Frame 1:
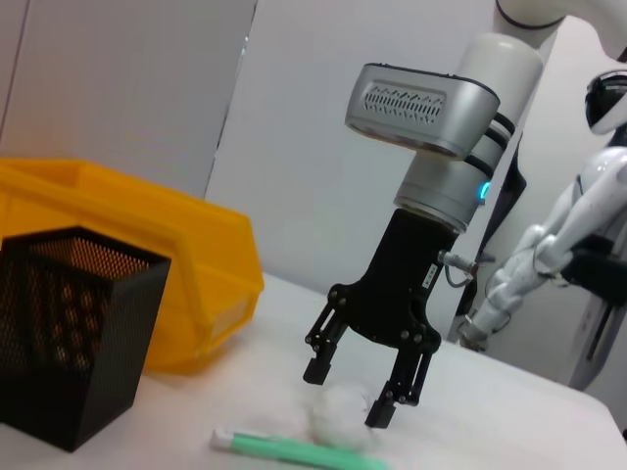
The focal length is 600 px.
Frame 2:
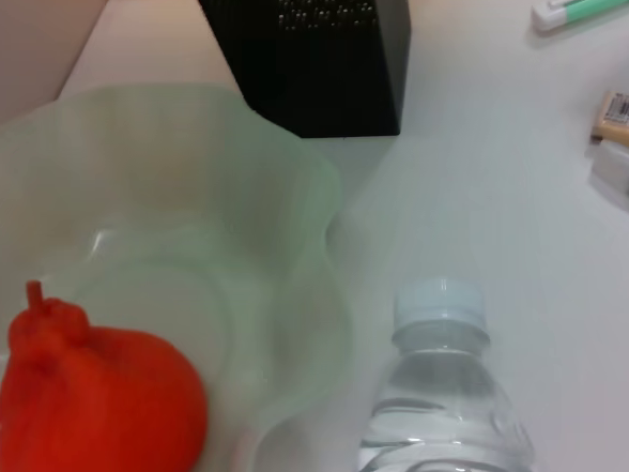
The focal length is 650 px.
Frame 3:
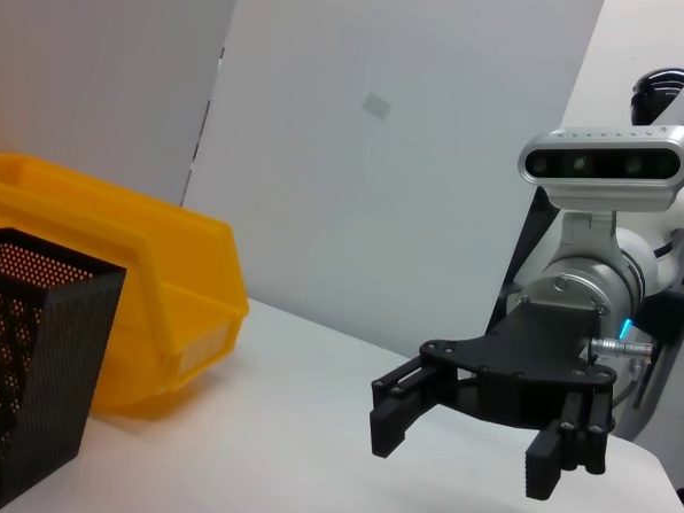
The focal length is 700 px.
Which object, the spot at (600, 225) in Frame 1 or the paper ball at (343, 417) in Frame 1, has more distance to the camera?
the spot at (600, 225) in Frame 1

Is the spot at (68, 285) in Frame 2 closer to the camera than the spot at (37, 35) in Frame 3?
yes

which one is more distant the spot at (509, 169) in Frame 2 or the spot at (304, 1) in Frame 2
the spot at (509, 169) in Frame 2

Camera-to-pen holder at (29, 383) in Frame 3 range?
12.1 inches

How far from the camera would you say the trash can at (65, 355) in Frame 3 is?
13.1 inches

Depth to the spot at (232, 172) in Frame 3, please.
33.3 inches

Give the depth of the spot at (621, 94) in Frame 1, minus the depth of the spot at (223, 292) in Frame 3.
53.6 inches

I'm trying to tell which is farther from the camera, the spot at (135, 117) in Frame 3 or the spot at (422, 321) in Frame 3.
the spot at (422, 321) in Frame 3

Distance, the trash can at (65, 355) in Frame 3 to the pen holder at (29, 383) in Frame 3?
1.0 inches

